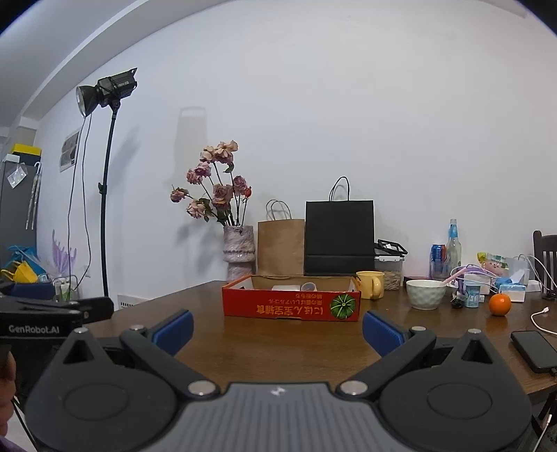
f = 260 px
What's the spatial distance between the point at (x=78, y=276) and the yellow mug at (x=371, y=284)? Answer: 79.0 inches.
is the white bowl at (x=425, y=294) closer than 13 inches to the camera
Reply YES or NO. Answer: NO.
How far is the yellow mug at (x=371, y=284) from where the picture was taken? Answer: 29.6 inches.
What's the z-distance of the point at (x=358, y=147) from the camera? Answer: 38.1 inches.
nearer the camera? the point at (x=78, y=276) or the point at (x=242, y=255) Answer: The point at (x=242, y=255).
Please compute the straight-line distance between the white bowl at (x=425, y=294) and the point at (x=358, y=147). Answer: 26.1 inches.
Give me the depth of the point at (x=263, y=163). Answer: 42.9 inches.
